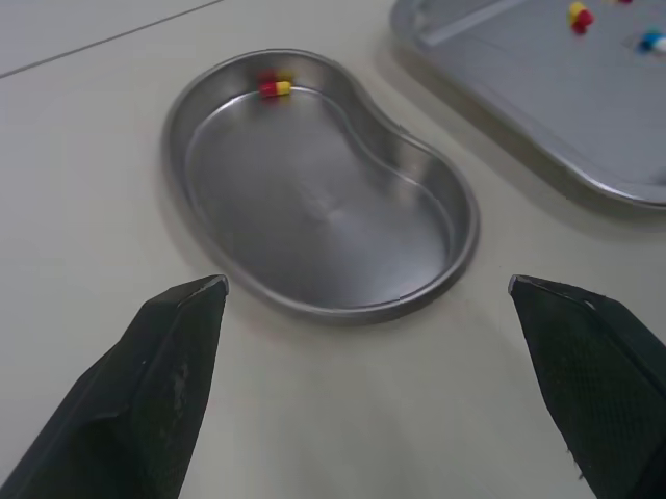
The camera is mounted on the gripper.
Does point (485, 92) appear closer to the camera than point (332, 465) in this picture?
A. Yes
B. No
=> B.
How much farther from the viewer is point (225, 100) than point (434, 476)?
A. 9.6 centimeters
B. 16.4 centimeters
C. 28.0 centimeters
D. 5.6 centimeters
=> A.
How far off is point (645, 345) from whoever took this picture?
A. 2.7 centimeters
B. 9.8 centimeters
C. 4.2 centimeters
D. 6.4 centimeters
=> D.
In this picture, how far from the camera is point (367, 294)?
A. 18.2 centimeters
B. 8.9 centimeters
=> A.
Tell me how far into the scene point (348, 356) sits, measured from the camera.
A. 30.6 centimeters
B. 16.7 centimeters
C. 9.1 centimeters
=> B.
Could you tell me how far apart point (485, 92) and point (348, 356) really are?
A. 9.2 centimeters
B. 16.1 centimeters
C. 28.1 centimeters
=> B.
